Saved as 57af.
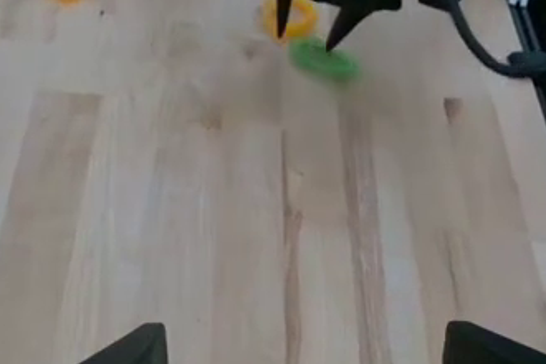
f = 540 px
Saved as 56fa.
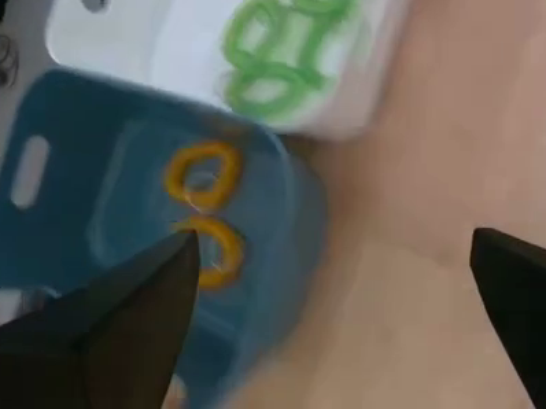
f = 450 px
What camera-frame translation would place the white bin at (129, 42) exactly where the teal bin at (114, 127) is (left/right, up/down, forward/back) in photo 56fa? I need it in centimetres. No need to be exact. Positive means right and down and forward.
[-2, 6, 2]
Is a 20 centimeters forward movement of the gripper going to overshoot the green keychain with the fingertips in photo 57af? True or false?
False.
